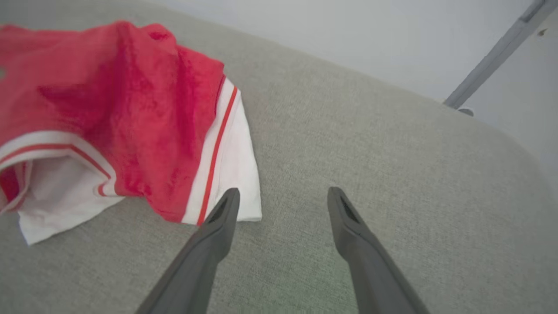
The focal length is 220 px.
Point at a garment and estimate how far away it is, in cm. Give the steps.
Position in the image: (124, 124)
Endpoints: (116, 22), (129, 196)
Size in the image = sqrt((129 - 116)^2 + (196 - 22)^2) = 174 px
Real size ≈ 12.8 cm
Distance from the camera = focal length * real size / size in the image = 220 * 12.8 / 174 = 16.2 cm
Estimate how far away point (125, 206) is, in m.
0.167
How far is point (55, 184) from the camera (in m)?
0.168
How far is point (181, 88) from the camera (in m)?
0.171
